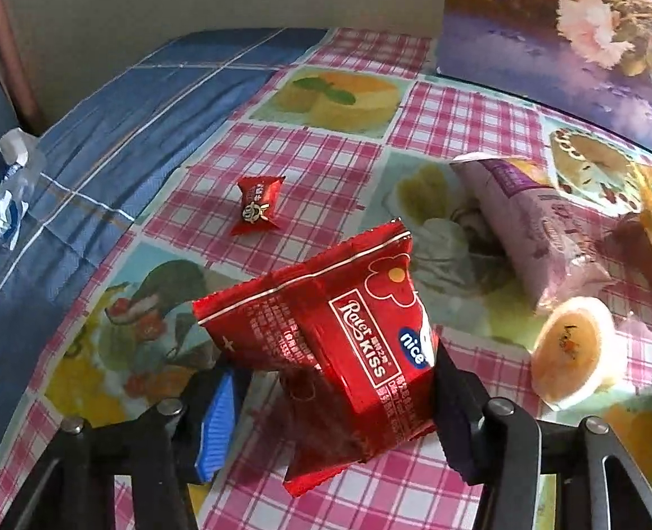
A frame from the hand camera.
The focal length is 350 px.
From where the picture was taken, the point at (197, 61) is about 0.371 m away.
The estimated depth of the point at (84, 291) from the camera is 0.178 m.
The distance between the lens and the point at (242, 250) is 0.188 m.
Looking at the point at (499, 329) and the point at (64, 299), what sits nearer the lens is the point at (499, 329).
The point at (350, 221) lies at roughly 0.195 m from the camera.
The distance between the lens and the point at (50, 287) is 0.180 m.
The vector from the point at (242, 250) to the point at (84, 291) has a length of 0.109 m.
